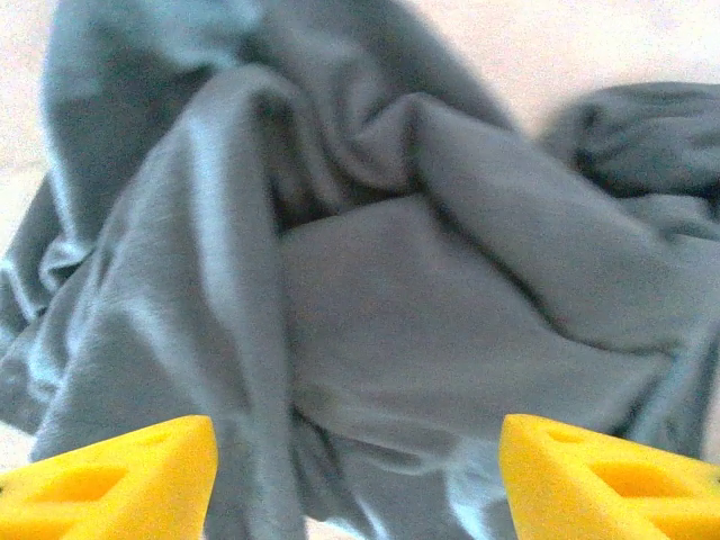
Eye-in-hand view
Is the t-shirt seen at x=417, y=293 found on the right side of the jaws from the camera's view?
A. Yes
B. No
A
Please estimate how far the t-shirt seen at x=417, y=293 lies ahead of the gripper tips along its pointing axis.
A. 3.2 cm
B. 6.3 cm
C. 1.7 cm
B
